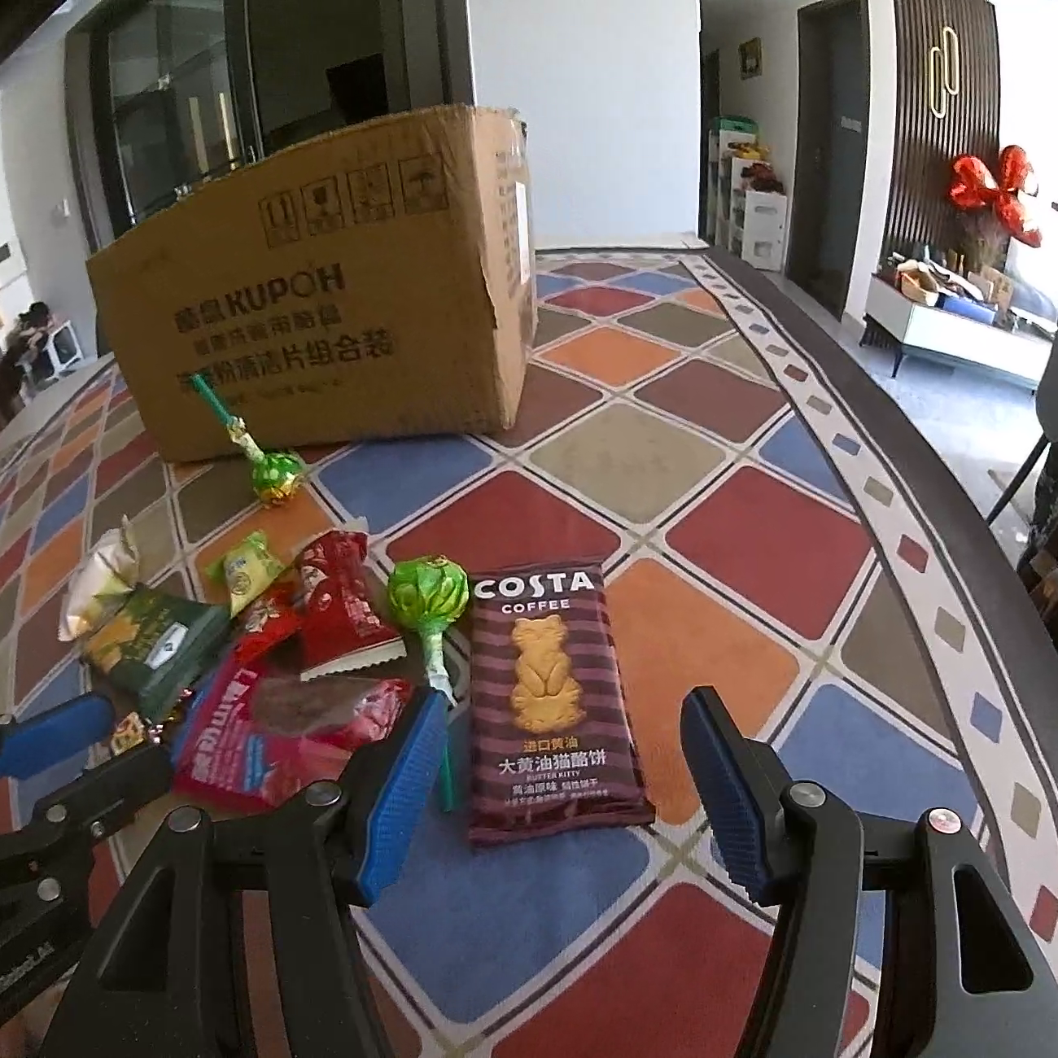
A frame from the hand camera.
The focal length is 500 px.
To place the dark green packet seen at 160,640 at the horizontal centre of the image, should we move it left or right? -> right
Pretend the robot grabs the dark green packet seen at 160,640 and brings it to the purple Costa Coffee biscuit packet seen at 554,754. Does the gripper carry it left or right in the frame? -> right
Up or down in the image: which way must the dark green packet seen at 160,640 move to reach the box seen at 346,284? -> up
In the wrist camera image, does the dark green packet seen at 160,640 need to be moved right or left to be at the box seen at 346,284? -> right
